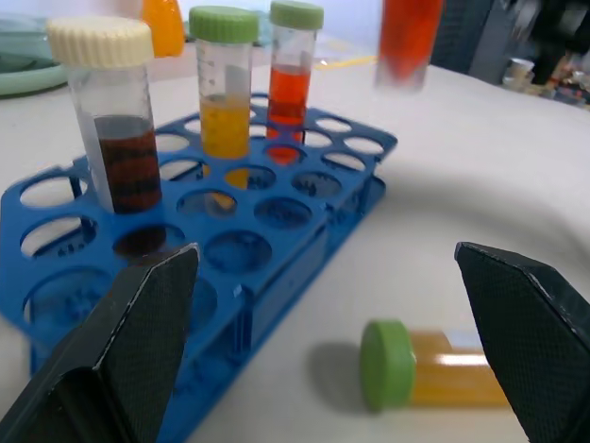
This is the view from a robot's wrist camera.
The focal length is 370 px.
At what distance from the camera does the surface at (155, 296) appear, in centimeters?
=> 7.3 cm
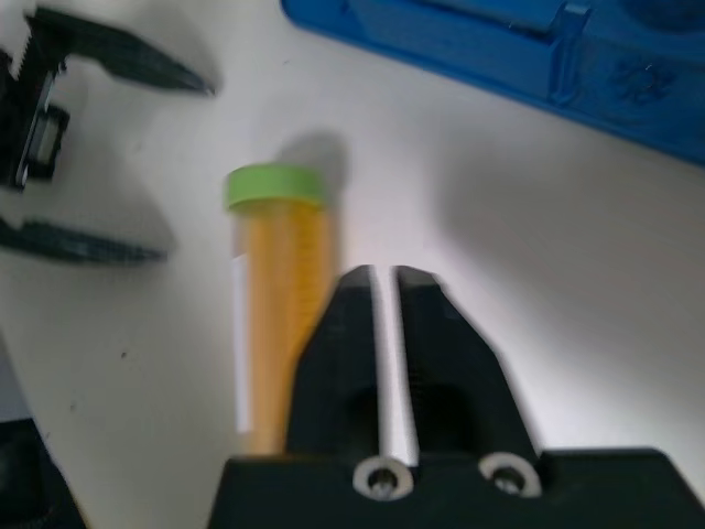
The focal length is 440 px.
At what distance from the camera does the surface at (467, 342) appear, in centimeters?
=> 7.4 cm
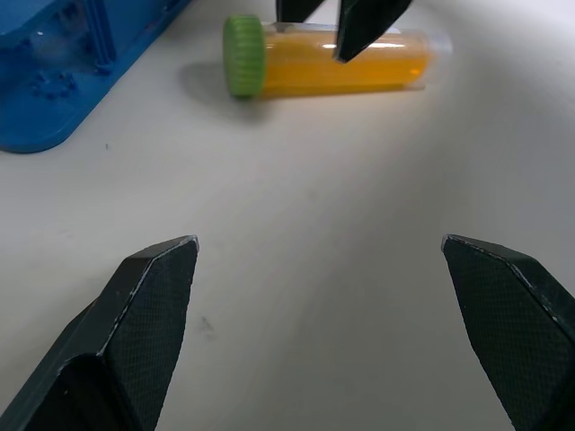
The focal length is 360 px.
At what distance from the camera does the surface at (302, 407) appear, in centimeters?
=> 9.7 cm
